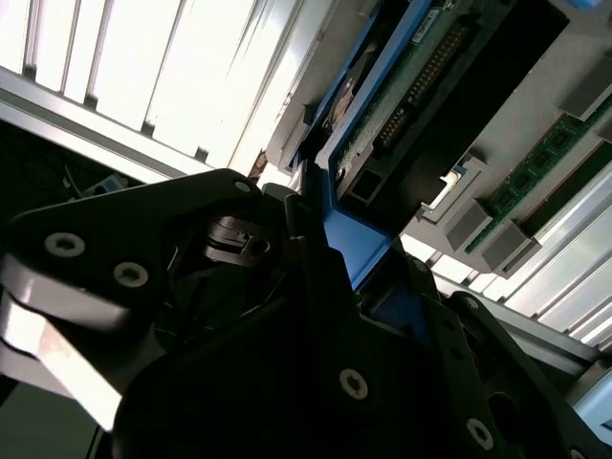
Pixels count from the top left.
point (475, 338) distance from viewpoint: 0.111 m
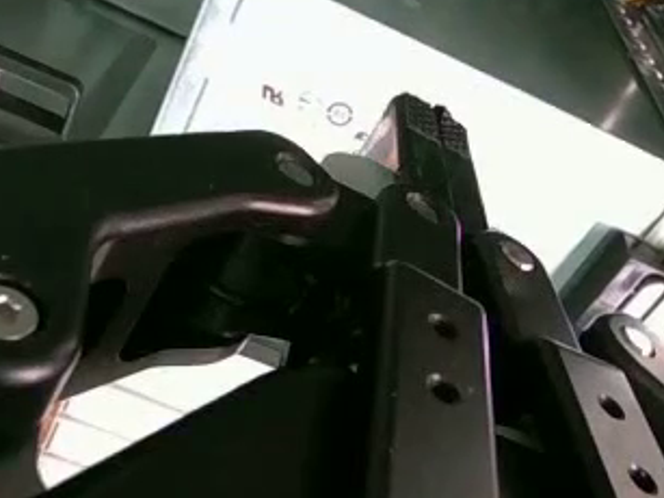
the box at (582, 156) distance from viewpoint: 0.214 m
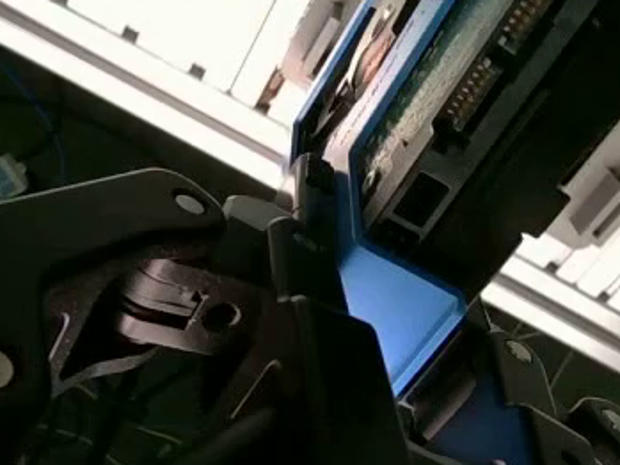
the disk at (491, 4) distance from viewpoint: 0.127 m
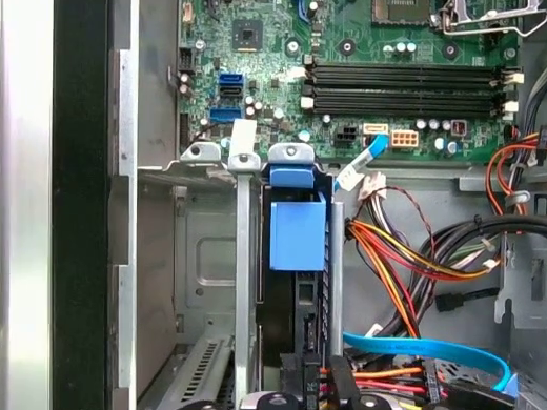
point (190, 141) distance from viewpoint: 0.294 m
